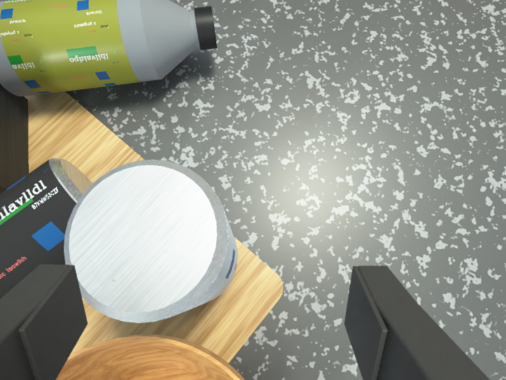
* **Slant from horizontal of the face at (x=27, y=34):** 25 degrees
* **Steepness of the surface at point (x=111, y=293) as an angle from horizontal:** 0 degrees
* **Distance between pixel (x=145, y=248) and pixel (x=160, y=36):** 17.1 cm
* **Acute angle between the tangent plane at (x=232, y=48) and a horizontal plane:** 0 degrees
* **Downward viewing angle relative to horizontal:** 75 degrees
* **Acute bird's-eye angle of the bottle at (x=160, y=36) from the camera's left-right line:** 8 degrees
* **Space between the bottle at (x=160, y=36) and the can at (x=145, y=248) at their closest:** 10.3 cm
